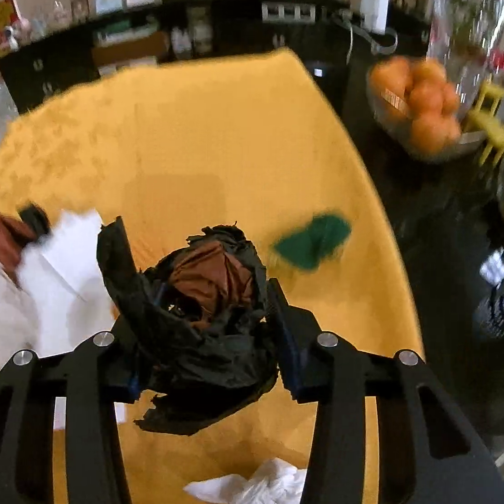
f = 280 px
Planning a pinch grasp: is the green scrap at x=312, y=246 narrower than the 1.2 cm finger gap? No
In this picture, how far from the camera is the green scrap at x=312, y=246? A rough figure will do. Around 18 cm
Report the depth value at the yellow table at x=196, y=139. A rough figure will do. Around 30 cm
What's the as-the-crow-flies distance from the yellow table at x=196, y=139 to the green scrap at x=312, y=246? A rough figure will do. Around 18 cm
